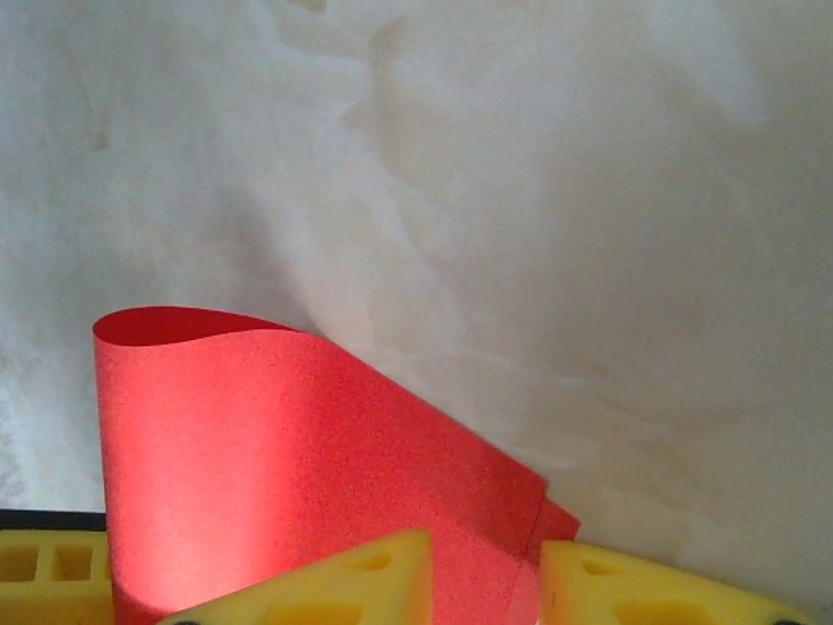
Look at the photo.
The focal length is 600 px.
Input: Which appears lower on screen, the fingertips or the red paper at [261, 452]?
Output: the fingertips
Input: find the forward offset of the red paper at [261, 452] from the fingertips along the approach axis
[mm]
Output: roughly 28 mm
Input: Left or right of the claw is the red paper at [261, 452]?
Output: left
